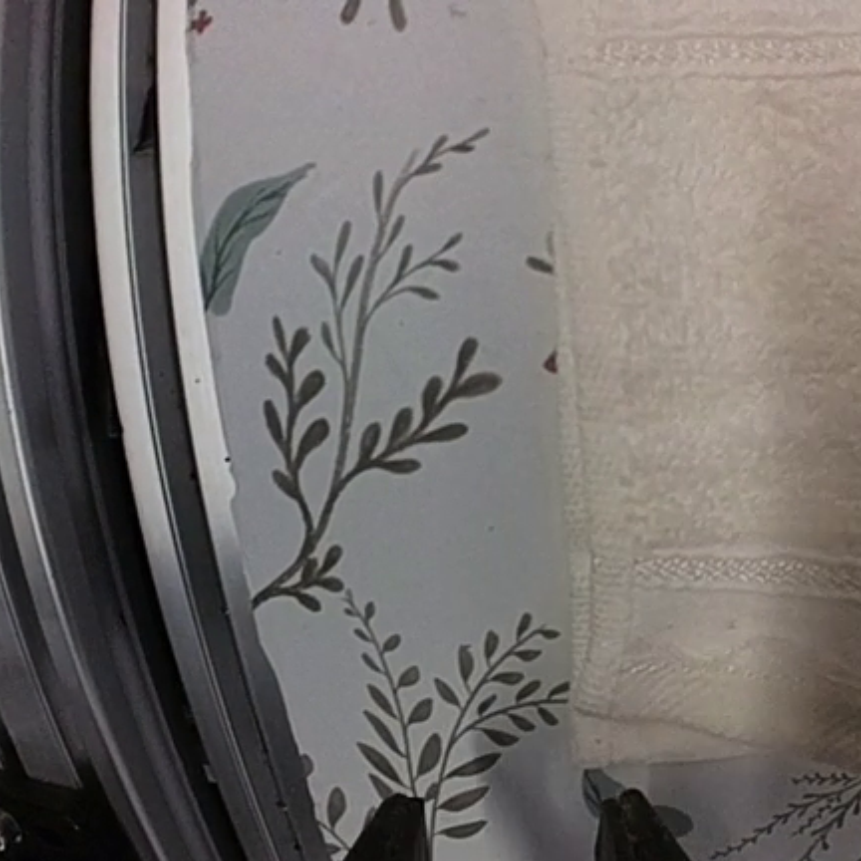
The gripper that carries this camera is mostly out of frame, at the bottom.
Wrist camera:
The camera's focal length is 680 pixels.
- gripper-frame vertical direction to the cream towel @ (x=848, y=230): up
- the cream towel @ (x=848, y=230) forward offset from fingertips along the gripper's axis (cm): 3.0
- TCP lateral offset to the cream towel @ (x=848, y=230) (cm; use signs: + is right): 4.9
